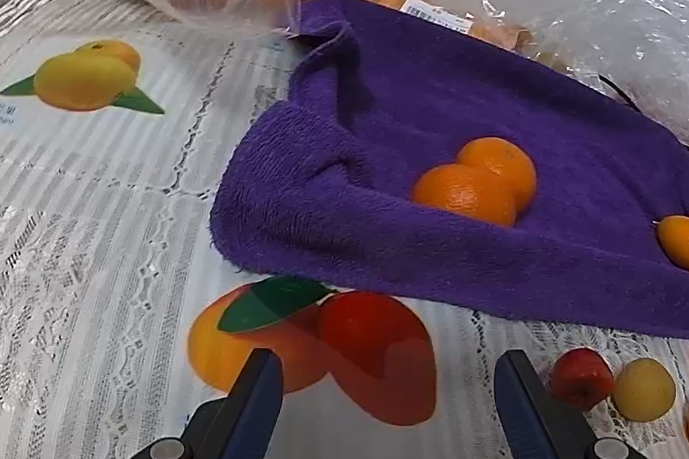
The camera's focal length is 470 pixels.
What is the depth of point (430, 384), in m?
0.153
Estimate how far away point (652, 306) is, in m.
0.201
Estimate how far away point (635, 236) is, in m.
0.274
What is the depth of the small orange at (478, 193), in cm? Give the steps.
Physical span ≈ 3.9 cm
Endpoints: (419, 177), (514, 203)
Apparent span = √((514 − 419)² + (203 − 177)²) = 98 px
Depth = focal length × physical span ÷ apparent span = 470 × 3.9 ÷ 98 = 18.7 cm
